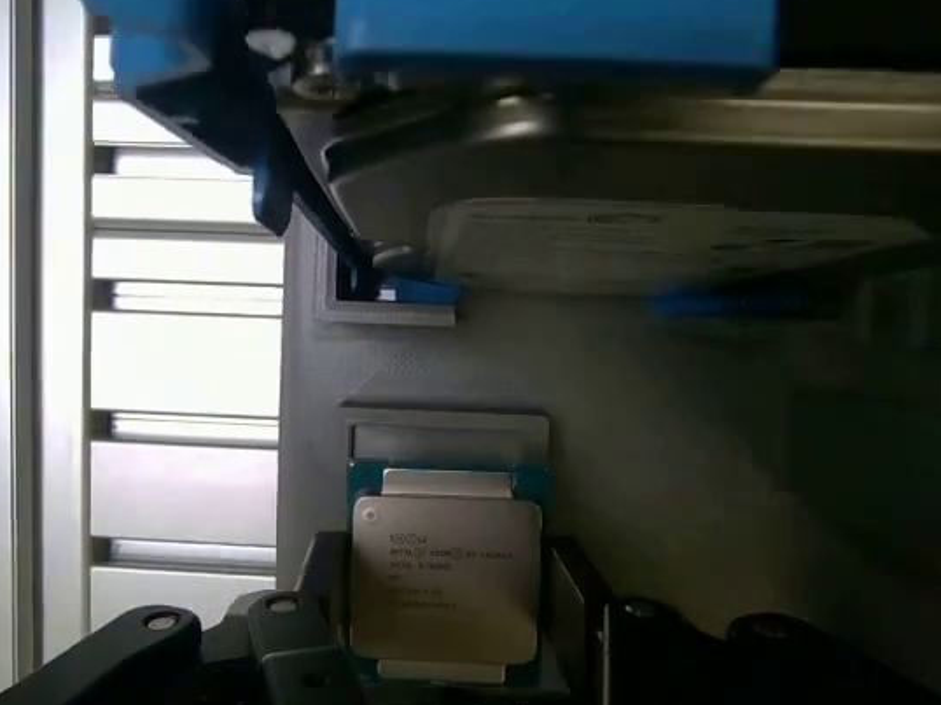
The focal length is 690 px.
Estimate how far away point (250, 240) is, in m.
0.203
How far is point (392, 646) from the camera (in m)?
0.142
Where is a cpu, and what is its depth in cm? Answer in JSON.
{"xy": [445, 585], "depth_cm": 14.2}
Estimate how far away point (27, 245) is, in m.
0.210
